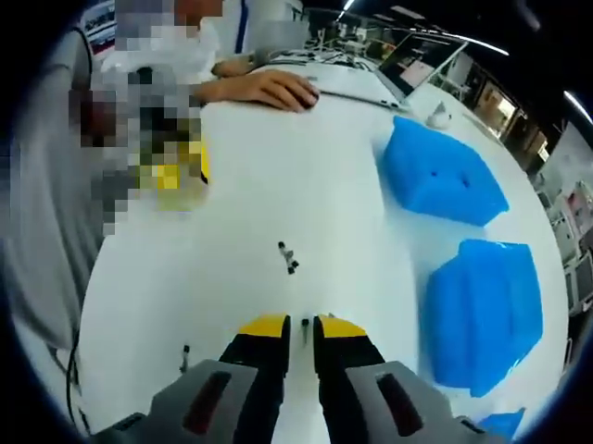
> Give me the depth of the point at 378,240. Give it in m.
~0.164 m.
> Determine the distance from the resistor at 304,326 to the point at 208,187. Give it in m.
~0.157 m.
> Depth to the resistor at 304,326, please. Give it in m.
~0.122 m.
